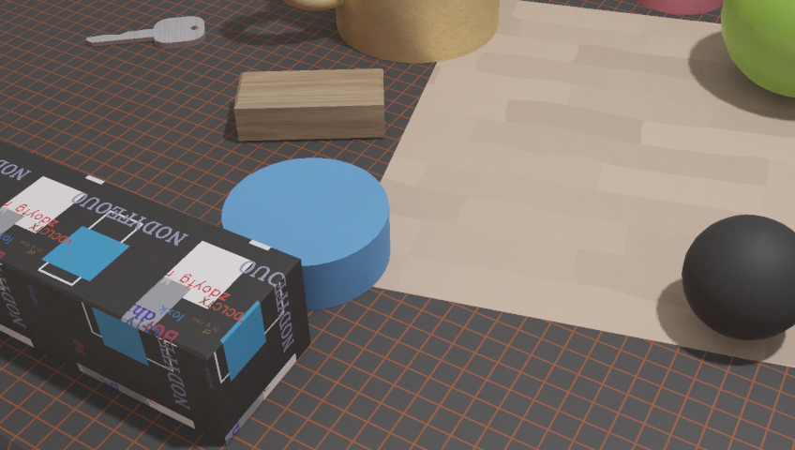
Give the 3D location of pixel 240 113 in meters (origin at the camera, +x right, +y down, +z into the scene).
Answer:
(-0.064, -0.045, 0.371)

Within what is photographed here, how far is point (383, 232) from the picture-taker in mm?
310

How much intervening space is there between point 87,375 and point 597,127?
226mm

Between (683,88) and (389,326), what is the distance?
0.632 feet

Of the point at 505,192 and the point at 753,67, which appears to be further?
the point at 753,67

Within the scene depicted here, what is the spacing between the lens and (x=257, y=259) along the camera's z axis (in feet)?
0.887

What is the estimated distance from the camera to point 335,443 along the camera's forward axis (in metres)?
0.268

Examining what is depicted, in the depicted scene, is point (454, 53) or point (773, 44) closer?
point (773, 44)

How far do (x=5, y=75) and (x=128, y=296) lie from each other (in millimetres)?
216

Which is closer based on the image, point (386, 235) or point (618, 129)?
point (386, 235)

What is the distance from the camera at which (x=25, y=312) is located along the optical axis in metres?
0.283

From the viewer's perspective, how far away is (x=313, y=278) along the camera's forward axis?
0.298m

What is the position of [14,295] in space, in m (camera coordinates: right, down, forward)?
(-0.118, 0.022, 0.280)

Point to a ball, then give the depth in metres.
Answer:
[742, 277], 0.271 metres

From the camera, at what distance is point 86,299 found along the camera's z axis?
0.259 metres

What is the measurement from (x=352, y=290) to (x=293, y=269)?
0.043 metres

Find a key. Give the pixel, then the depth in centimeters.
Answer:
(160, 33), 44.6 centimeters

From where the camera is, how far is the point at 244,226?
0.309 m

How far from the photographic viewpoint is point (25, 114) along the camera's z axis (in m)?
0.400
